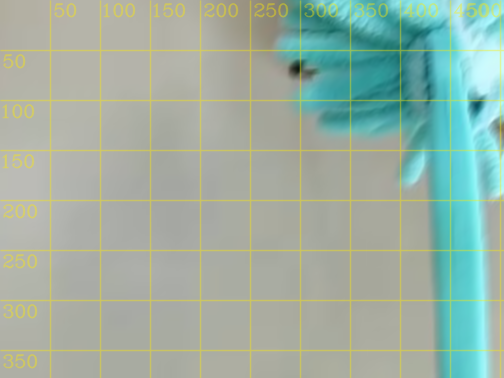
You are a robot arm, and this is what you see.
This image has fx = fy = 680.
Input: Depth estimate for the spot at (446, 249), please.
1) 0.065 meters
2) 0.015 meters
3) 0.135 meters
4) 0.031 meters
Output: 3
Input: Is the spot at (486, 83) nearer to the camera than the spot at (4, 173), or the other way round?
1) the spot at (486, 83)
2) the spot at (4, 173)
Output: 1
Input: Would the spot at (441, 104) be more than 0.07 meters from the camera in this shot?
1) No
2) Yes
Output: 2
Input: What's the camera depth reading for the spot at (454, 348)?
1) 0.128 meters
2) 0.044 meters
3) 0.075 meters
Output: 1
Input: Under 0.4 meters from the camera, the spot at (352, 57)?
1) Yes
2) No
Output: 1
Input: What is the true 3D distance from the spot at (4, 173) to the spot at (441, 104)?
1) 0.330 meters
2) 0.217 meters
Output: 1
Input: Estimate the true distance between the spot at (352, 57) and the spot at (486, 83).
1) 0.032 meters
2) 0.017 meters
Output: 1
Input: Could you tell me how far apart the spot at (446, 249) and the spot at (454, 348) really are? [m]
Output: 0.020 meters
